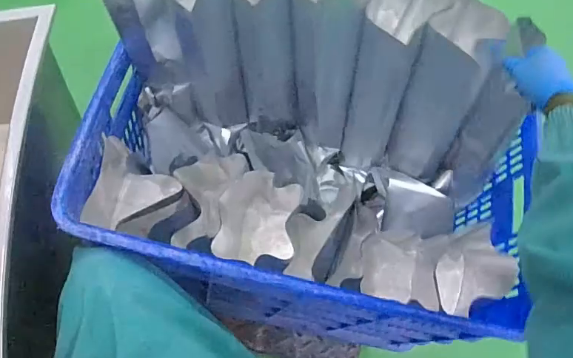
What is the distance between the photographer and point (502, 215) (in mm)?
646

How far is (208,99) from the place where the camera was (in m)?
0.605

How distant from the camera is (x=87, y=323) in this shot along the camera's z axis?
396 mm

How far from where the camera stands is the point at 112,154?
555 millimetres

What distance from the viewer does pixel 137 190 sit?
66.9cm

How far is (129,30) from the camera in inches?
19.40

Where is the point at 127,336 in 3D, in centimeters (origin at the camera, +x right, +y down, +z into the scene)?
(-14.9, 14.4, 38.9)

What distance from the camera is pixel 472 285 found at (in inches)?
28.08

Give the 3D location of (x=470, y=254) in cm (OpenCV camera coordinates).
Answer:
(31.3, 12.1, 72.1)

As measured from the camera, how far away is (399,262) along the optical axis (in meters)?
0.688

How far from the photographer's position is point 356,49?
0.526m
